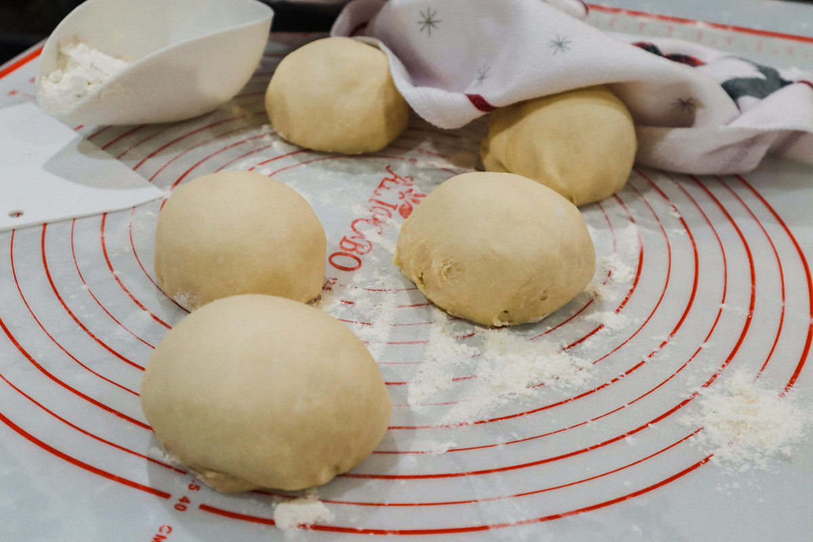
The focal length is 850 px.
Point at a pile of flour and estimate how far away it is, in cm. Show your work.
Location: (745, 423)
Edge pixels: (683, 416), (802, 429)
Apparent size = sqrt((802 - 683)^2 + (429 - 416)^2) = 120 px
True size ≈ 4.8 cm
Distance from the camera = focal length * true size / apparent size = 850 * 4.8 / 120 = 34.0 cm
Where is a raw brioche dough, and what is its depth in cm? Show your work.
Location: (265, 394)
Edge pixels: (143, 379), (389, 411)
Apparent size = sqrt((389 - 143)^2 + (411 - 379)^2) = 248 px
True size ≈ 8.8 cm
Distance from the camera = focal length * true size / apparent size = 850 * 8.8 / 248 = 30.2 cm
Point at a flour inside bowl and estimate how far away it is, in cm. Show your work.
Location: (76, 76)
Edge pixels: (39, 101), (108, 54)
Apparent size = sqrt((108 - 39)^2 + (101 - 54)^2) = 83 px
True size ≈ 4.4 cm
Distance from the camera = focal length * true size / apparent size = 850 * 4.4 / 83 = 45.1 cm
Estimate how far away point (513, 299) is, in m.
0.372
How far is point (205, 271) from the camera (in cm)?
36.3
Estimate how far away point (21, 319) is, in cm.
36.9
